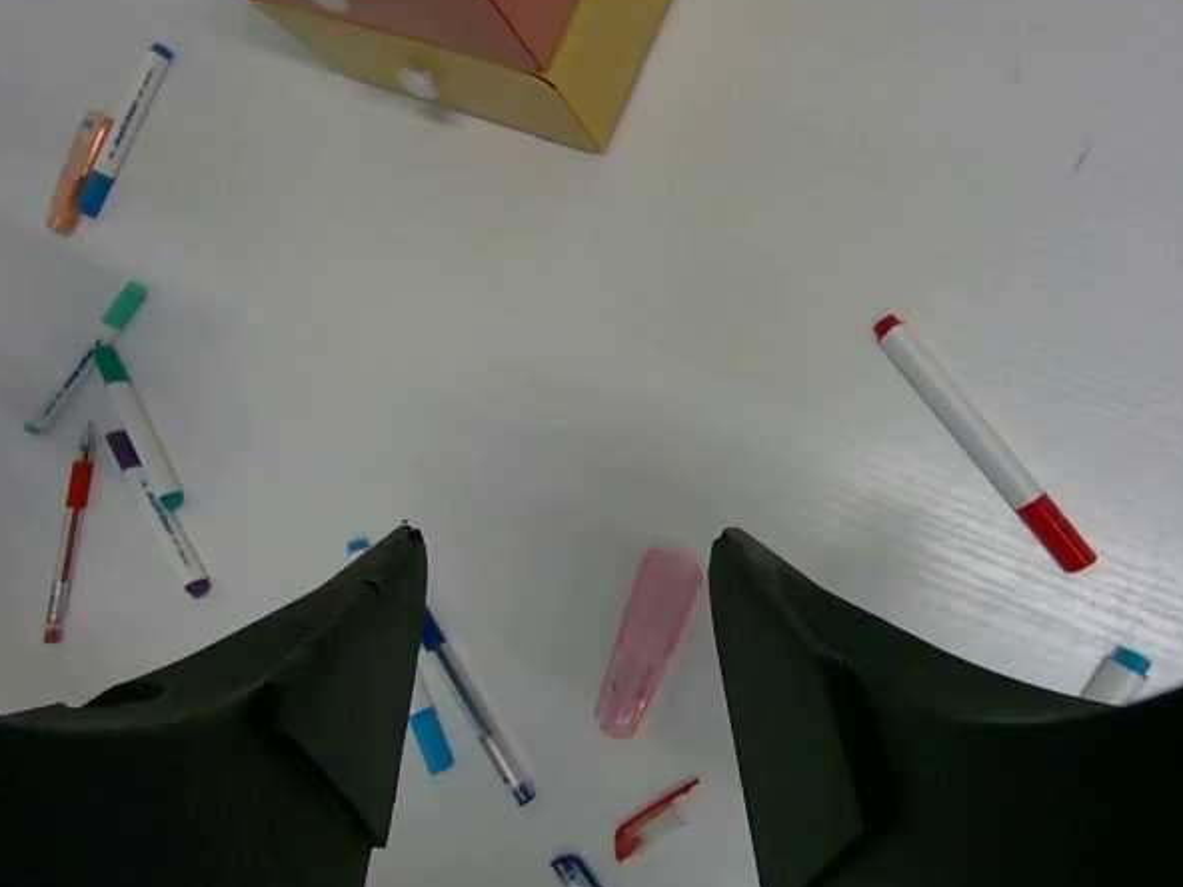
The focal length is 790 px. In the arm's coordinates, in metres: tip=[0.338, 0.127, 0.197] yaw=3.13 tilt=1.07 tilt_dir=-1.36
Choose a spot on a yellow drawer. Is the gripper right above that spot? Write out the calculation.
Yellow drawer: pixel (570, 104)
Spot straight below the gripper: (751, 554)
Offset right in the picture ≈ -0.061 m
Offset up in the picture ≈ 0.195 m
Picture right, in the arm's axes = (cos(yaw), sin(yaw)) = (cos(3.13), sin(3.13)) = (-1.000, 0.012)
Picture up, in the arm's axes = (-sin(yaw), cos(yaw)) = (-0.012, -1.000)
Move = offset right × picture right + offset up × picture up = -0.061 × (-1.000, 0.012) + 0.195 × (-0.012, -1.000) = (0.059, -0.196) m
Target = tip + move = (0.338, 0.127) + (0.059, -0.196) = (0.397, -0.069) m
Length of the move = √(0.059² + (-0.196)²) = 0.205 m
Lined up (within 0.02 m)? 0.205 ≥ 0.02, so no
